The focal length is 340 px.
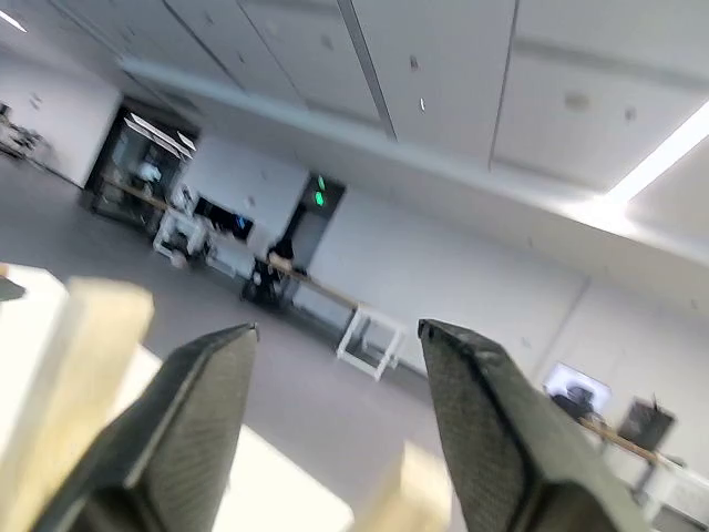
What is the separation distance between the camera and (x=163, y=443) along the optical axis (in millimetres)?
55

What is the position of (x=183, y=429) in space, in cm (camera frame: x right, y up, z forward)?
(-3.0, -2.5, 6.0)

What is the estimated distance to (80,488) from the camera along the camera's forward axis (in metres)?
0.047

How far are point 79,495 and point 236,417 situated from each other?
1.58 inches

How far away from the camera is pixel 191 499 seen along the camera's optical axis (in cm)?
6.2

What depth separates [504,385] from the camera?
6.3 cm

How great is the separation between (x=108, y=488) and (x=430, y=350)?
74mm

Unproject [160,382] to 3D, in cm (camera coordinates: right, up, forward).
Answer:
(-3.7, -1.8, 6.6)

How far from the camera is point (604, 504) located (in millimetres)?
44

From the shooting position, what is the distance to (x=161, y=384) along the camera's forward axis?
0.066 m

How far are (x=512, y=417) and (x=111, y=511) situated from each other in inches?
2.52

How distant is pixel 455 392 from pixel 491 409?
0.046 feet

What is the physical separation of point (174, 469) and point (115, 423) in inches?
0.52

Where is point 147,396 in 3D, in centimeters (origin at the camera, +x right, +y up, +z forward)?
(-3.8, -2.0, 6.4)

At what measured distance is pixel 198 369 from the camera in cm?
6.9

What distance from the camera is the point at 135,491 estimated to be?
4.9 cm

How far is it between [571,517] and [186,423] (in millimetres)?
63

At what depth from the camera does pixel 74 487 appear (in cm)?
4.8
